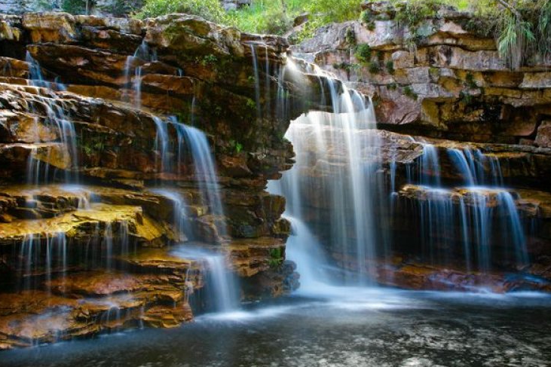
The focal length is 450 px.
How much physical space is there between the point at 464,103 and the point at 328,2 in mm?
8890

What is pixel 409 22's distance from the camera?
1673cm

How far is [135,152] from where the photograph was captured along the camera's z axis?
10.3 metres

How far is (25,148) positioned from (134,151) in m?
2.37

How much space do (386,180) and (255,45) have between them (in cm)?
664

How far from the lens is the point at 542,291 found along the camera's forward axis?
13747 millimetres

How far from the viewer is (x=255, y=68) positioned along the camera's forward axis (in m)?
11.8

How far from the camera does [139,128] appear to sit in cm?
1030

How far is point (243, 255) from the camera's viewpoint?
10611mm

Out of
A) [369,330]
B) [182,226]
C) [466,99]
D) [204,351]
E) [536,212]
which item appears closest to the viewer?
[204,351]

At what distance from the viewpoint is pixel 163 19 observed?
11465 mm

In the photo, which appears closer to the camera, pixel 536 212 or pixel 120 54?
pixel 120 54

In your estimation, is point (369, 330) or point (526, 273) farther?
point (526, 273)

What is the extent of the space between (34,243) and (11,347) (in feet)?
5.48

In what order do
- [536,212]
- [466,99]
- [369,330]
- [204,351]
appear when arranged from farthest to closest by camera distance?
1. [466,99]
2. [536,212]
3. [369,330]
4. [204,351]

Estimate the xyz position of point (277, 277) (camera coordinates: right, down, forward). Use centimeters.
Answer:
(6, 249, 1188)

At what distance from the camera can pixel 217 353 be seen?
7.28 meters

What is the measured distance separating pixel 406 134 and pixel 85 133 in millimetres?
12085

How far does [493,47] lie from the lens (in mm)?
16220

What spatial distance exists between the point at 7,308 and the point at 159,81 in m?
6.32

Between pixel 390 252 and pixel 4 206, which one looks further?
pixel 390 252

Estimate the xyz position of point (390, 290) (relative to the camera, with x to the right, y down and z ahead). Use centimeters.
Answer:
(361, 335, 1406)

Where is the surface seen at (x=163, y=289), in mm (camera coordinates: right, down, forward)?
(-2174, 2057, 8747)
